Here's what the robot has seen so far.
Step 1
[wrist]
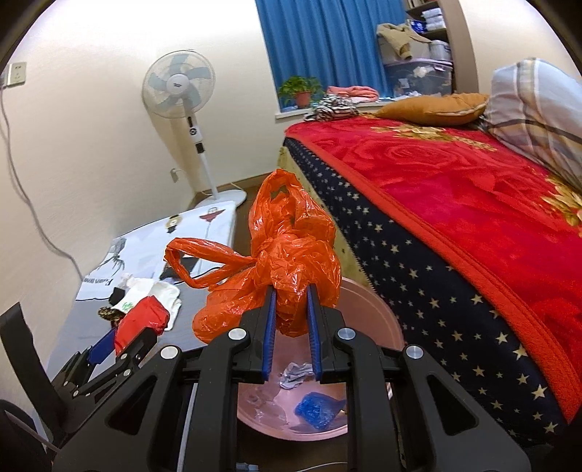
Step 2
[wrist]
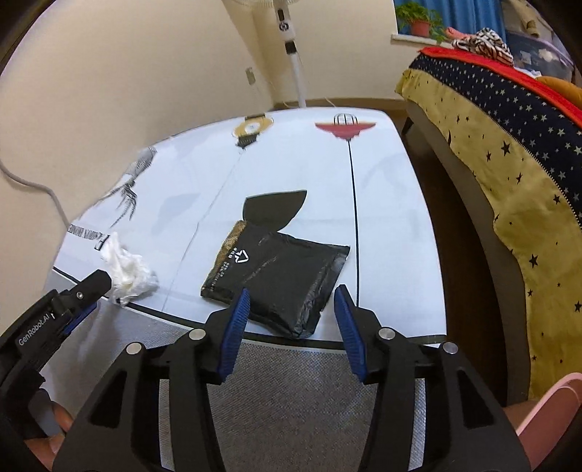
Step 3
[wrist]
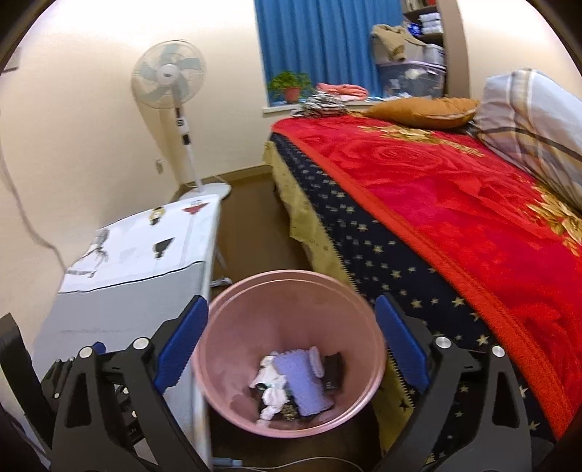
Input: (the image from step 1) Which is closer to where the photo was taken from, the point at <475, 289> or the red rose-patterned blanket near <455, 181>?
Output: The point at <475, 289>.
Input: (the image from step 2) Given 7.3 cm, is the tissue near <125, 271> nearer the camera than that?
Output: No.
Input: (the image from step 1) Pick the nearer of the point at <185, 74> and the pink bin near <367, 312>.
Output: The pink bin near <367, 312>.
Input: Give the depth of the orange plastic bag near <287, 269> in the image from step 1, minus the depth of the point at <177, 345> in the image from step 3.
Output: 4.8 cm.
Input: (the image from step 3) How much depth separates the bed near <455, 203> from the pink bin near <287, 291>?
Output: 14.9 cm.
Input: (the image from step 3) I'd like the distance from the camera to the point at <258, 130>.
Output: 149.7 cm.
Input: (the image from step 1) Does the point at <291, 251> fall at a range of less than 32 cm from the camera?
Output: Yes.
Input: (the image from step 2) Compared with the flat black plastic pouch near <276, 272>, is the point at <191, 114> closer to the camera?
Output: No.
